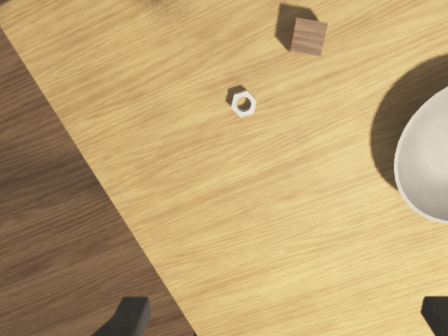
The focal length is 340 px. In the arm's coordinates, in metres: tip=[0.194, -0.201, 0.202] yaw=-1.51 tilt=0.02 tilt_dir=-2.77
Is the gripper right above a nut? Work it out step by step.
Nut: at (243, 111)
Spot straight below the gripper: (262, 135)
Offset right in the image: about -0.017 m
Offset up in the image: about 0.023 m
Image right, in the arm's axes = (cos(yaw), sin(yaw)) = (cos(-1.51), sin(-1.51)) = (0.061, -0.998)
Image up, in the arm's axes = (-sin(yaw), cos(yaw)) = (0.998, 0.061)
Move = offset right * image right + offset up * image up = -0.017 * (0.061, -0.998) + 0.023 * (0.998, 0.061) = (0.022, 0.018) m
Goal = tip + move = (0.194, -0.201) + (0.022, 0.018) = (0.216, -0.183) m
Length of the move = sqrt(0.022^2 + 0.018^2) = 0.028 m
Lined up (within 0.02 m)? 0.028 >= 0.02, so no
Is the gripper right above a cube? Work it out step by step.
Cube: at (307, 36)
Spot straight below the gripper: (262, 135)
Offset right in the image: about 0.032 m
Offset up in the image: about 0.081 m
Image right, in the arm's axes = (cos(yaw), sin(yaw)) = (cos(-1.51), sin(-1.51)) = (0.061, -0.998)
Image up, in the arm's axes = (-sin(yaw), cos(yaw)) = (0.998, 0.061)
Move = offset right * image right + offset up * image up = 0.032 * (0.061, -0.998) + 0.081 * (0.998, 0.061) = (0.083, -0.027) m
Goal = tip + move = (0.194, -0.201) + (0.083, -0.027) = (0.277, -0.228) m
Length of the move = sqrt(0.083^2 + (-0.027)^2) = 0.087 m
Lined up (within 0.02 m)? 0.087 >= 0.02, so no
